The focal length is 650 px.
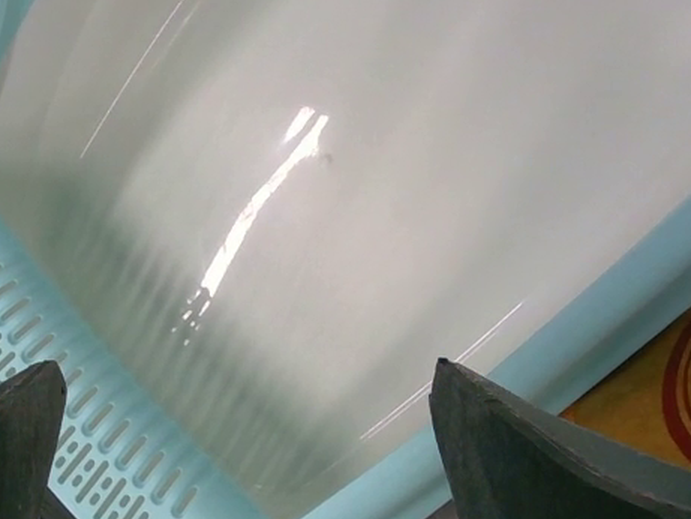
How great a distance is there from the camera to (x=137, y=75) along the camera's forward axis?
41.3 centimetres

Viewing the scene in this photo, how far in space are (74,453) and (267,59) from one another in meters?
0.257

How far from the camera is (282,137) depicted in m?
0.399

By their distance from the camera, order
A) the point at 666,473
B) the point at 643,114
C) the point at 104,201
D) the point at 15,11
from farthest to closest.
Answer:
the point at 104,201 > the point at 643,114 > the point at 15,11 > the point at 666,473

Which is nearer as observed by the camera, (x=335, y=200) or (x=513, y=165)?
(x=513, y=165)

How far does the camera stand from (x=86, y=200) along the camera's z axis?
43.7 centimetres

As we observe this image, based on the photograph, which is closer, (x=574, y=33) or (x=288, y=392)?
(x=574, y=33)

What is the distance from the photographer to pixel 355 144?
1.274ft

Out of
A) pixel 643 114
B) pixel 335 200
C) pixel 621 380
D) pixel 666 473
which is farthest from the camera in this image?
pixel 335 200

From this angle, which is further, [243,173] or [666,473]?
[243,173]

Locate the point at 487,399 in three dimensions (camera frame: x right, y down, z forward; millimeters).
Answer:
(25, 25, 119)

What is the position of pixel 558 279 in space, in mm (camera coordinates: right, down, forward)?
(113, 12, 369)

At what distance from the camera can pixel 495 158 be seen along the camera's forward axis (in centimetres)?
37.1

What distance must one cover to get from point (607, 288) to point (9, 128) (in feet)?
1.039

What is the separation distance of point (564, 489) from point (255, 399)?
34.7cm

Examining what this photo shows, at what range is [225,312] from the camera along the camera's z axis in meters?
0.419

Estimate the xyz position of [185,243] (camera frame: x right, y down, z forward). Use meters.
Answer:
(-0.107, -0.010, 0.421)

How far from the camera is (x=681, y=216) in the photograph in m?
0.216

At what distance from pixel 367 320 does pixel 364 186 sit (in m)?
0.080

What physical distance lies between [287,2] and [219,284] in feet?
0.580

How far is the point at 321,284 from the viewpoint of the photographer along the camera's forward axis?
401mm

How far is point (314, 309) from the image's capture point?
0.404 m

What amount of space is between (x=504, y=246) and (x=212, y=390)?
0.208 meters
